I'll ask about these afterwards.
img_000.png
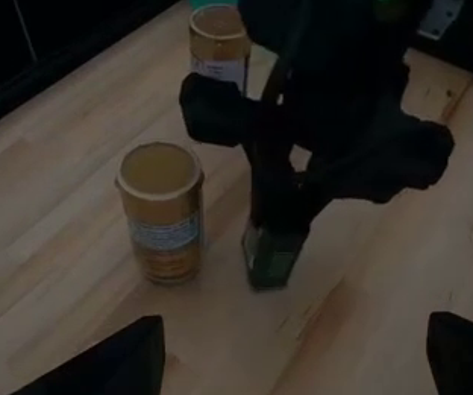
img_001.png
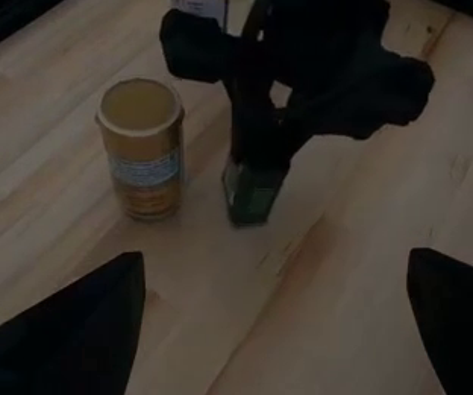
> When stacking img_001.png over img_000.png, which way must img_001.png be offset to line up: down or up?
down
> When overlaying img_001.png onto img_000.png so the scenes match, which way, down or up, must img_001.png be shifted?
down
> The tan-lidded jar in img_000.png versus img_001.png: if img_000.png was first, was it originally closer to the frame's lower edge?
yes
